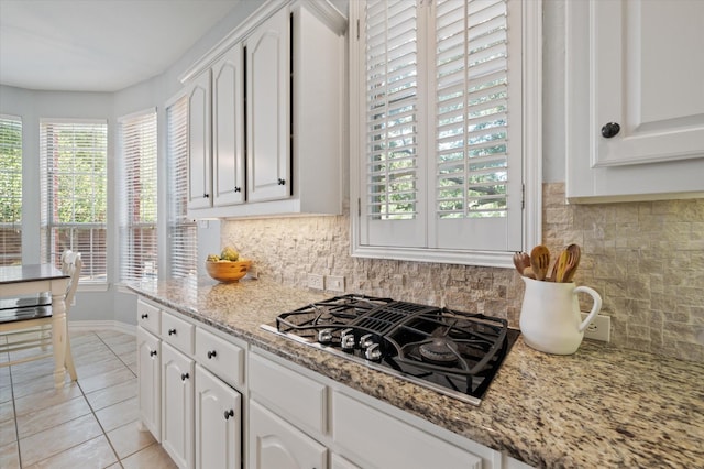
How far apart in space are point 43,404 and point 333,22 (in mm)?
3210

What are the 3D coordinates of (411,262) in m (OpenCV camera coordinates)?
(0.27, 0.13, 1.40)

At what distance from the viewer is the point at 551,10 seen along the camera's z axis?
41.6 inches

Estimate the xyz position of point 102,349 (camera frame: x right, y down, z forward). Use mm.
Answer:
(-2607, 1203, 3242)

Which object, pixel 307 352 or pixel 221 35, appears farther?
pixel 221 35

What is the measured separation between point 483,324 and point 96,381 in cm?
313

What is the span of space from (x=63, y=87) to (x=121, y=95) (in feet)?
2.08

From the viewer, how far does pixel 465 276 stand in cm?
124

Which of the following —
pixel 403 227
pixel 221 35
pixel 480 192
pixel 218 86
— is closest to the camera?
pixel 480 192

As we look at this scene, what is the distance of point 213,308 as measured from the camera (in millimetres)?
1359

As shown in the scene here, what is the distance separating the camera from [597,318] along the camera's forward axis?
38.4 inches

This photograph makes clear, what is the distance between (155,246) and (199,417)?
2756 mm

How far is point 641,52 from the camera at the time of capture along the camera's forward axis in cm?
69

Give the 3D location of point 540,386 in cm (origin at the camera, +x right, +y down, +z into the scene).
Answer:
(43, 35, 71)

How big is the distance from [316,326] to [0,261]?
470cm

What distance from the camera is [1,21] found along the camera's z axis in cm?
253

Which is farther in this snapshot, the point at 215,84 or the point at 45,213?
the point at 45,213

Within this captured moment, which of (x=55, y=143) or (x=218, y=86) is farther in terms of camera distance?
(x=55, y=143)

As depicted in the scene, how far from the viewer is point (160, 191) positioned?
3.38 meters

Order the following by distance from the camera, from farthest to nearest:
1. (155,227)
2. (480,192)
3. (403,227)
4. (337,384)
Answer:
(155,227) → (403,227) → (480,192) → (337,384)

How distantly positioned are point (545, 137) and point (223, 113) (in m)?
1.71

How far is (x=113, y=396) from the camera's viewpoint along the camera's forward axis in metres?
2.35

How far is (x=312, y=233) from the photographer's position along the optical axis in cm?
180
